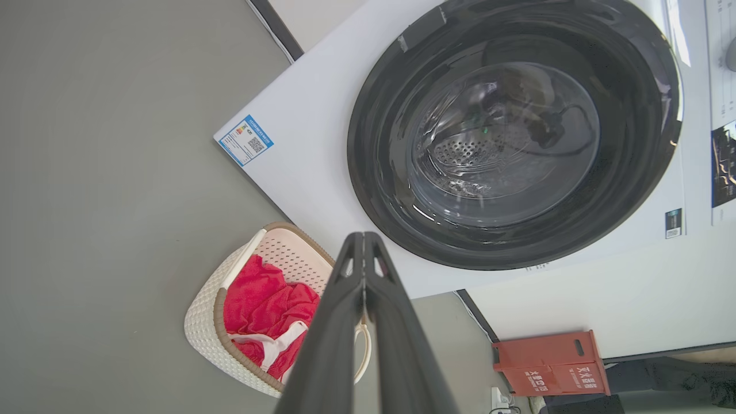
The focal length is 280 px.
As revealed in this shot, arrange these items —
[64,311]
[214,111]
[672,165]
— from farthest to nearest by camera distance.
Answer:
[214,111] > [672,165] > [64,311]

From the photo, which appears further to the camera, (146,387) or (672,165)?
(672,165)

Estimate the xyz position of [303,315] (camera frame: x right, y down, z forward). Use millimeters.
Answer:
(-124, 185, 542)

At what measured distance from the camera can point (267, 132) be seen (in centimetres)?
56.1

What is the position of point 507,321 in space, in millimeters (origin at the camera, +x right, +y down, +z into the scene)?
(825, 607, 1669)

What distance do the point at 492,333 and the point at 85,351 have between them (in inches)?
77.11

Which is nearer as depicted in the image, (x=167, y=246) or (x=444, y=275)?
(x=167, y=246)

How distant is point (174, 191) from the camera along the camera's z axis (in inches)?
20.19

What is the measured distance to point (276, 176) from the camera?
0.623 m

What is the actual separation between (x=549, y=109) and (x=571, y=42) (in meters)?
0.104

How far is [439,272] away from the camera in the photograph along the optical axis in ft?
2.285

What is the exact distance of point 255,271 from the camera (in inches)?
22.18

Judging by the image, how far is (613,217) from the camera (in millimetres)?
479

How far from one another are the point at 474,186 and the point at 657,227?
35.2 centimetres

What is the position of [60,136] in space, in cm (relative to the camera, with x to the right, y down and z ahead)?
(-45.6, -12.3, 39.6)

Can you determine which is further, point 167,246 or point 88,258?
point 167,246

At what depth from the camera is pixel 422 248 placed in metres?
0.628

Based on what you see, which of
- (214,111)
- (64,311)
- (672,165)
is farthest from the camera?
(214,111)

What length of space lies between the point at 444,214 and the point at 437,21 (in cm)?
34.8

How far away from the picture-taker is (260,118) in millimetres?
546

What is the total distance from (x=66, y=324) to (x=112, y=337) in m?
0.054

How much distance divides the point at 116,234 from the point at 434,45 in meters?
0.539

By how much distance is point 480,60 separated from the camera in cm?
39.4
